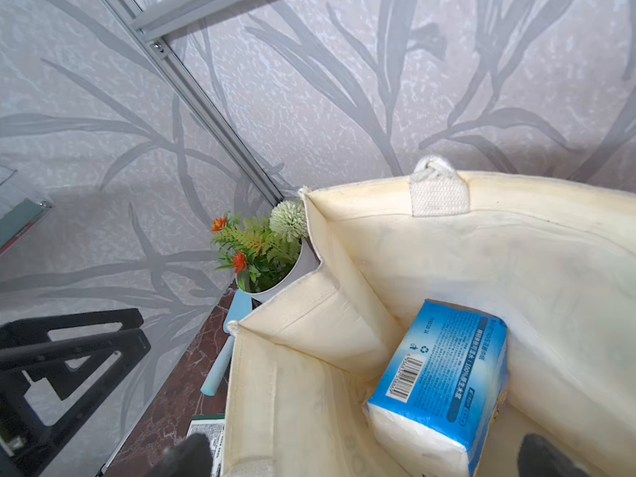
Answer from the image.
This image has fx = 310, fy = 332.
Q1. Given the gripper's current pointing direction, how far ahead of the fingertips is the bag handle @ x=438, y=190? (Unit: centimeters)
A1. 14.1 cm.

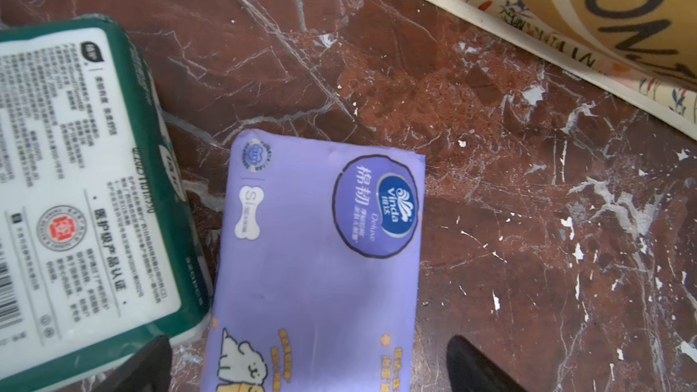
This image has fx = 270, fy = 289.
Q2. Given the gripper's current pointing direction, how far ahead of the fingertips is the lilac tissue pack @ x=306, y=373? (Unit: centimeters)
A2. 1.0 cm.

